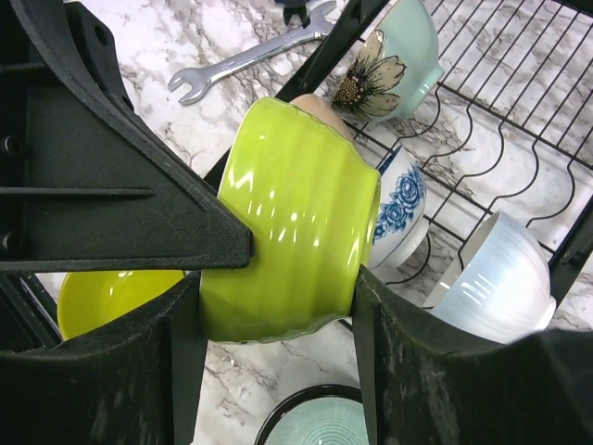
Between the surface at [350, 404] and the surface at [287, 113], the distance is 22.3 centimeters.
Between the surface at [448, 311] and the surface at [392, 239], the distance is 5.9 centimeters.
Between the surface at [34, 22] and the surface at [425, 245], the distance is 32.5 centimeters.
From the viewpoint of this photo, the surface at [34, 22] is 10.5 centimeters away.
